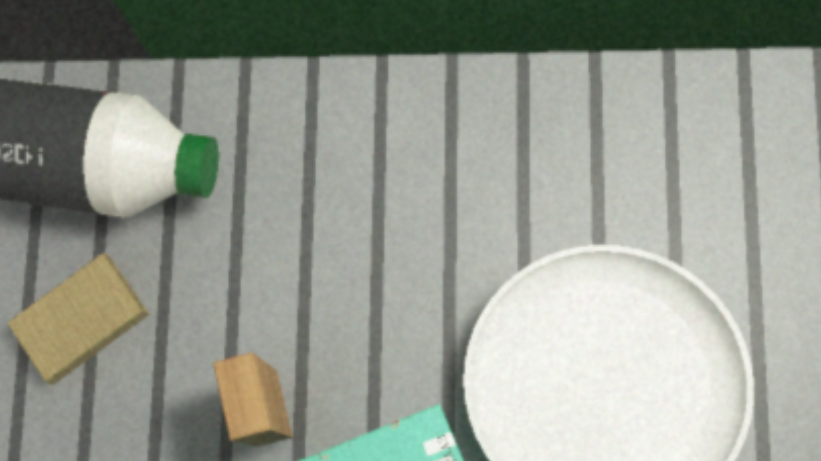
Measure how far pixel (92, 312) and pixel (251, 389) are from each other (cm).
11.8
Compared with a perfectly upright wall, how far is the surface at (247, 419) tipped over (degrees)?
90
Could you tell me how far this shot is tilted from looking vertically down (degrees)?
16
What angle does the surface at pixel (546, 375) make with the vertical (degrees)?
90
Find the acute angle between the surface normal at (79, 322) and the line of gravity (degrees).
0
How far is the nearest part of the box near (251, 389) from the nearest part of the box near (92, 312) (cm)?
5.9
